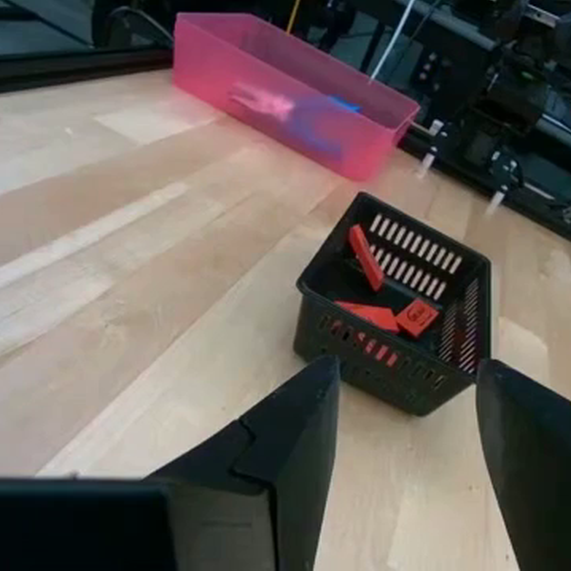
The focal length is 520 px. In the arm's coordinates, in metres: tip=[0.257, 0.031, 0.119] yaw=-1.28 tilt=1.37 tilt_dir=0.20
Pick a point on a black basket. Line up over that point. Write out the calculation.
Black basket: at (414, 371)
Spot straight below the gripper: below the image
Error right in the image ≈ 0.063 m
Error up in the image ≈ 0.128 m
Image right, in the arm's axes = (cos(yaw), sin(yaw)) = (cos(-1.28), sin(-1.28)) = (0.287, -0.958)
Image up, in the arm's axes = (-sin(yaw), cos(yaw)) = (0.958, 0.287)
Move = error right × image right + error up × image up = 0.063 × (0.287, -0.958) + 0.128 × (0.958, 0.287) = (0.141, -0.024) m
New position = tip + move = (0.257, 0.031) + (0.141, -0.024) = (0.398, 0.007) m
Distance to move = √(0.141² + (-0.024)²) = 0.143 m
Lined up already (within 0.02 m)? 0.143 ≥ 0.02, so no
